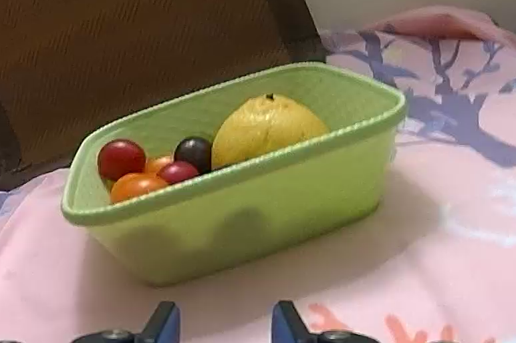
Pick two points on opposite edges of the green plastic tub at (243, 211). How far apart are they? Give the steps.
Real span ≈ 14.8 cm
Opposite edges: (76, 224), (403, 116)
Span in the image = √((403 − 76)² + (224 − 116)²) = 344 px
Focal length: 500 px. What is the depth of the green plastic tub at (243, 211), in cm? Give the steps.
Distance from the camera = focal length × real span / span in the image = 500 × 14.8 / 344 = 21.5 cm
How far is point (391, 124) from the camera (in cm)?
20.6
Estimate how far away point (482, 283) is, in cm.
17.1
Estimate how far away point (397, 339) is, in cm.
16.2
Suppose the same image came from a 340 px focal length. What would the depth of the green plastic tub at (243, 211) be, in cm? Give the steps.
Distance from the camera = focal length × real span / span in the image = 340 × 14.8 / 344 = 14.6 cm
